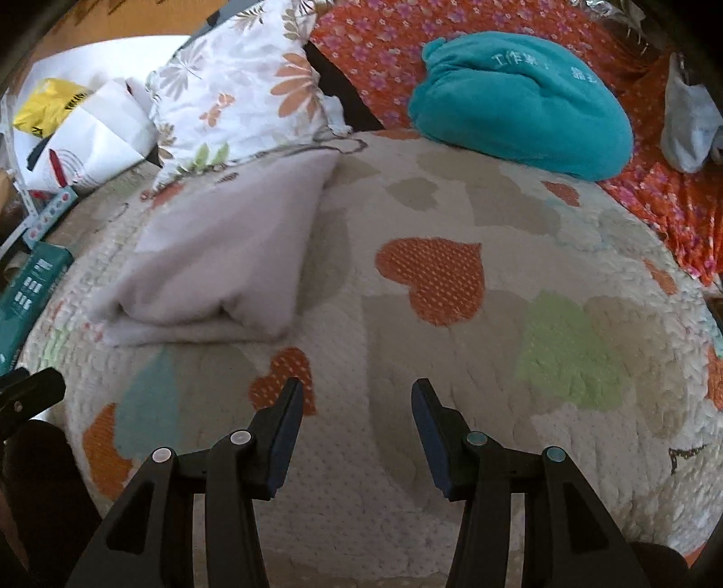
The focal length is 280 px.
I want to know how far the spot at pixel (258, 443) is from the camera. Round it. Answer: 0.07 metres
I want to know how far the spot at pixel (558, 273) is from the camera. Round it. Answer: 0.18 metres
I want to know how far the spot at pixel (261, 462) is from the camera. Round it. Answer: 0.07 metres
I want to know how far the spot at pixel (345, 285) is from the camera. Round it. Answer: 0.20 metres
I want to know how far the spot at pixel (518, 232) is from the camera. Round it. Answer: 0.22 metres
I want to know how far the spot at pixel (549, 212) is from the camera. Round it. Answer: 0.24 metres
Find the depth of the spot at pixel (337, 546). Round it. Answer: 0.10 metres
